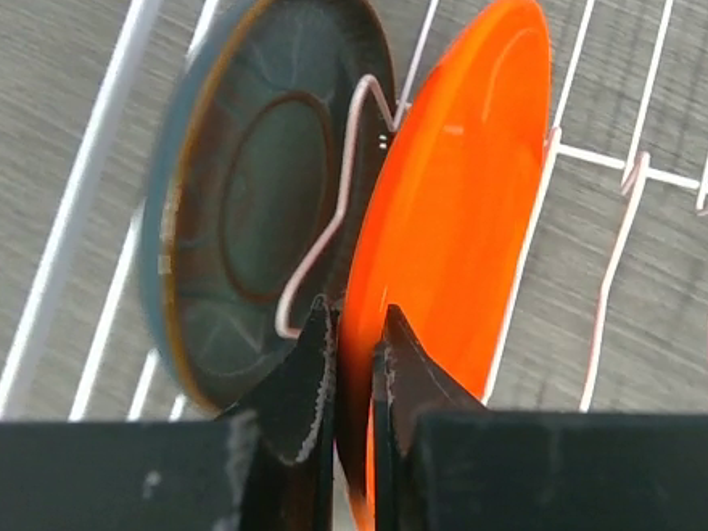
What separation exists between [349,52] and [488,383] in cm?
14.2

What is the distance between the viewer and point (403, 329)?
0.122 metres

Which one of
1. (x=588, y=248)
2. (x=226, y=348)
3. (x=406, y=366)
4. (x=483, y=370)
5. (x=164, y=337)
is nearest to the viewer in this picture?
(x=406, y=366)

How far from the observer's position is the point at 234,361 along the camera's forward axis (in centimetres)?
17.6

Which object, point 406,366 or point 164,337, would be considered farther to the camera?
point 164,337

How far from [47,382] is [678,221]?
0.898 feet

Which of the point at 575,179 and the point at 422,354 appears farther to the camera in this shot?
the point at 575,179

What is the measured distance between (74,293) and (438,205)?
173mm

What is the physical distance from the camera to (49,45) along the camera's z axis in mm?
282

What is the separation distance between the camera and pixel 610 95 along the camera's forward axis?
26.3 centimetres

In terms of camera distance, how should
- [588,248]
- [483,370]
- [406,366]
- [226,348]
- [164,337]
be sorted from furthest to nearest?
[588,248]
[483,370]
[226,348]
[164,337]
[406,366]

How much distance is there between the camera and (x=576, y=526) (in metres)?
0.032

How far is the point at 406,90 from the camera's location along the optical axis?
266mm

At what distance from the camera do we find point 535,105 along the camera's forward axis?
0.206m

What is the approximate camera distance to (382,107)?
22.2 centimetres

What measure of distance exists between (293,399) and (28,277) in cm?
22.9

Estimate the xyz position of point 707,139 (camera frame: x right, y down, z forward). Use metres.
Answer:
(0.150, -0.053, 0.259)

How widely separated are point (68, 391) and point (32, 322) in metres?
0.033

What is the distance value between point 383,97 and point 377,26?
2.5 cm

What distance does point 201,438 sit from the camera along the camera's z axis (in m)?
0.035

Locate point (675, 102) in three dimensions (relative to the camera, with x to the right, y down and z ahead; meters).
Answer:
(0.137, -0.070, 0.260)

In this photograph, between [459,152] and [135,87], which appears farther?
[135,87]

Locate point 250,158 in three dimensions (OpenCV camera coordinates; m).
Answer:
(-0.028, -0.029, 0.171)
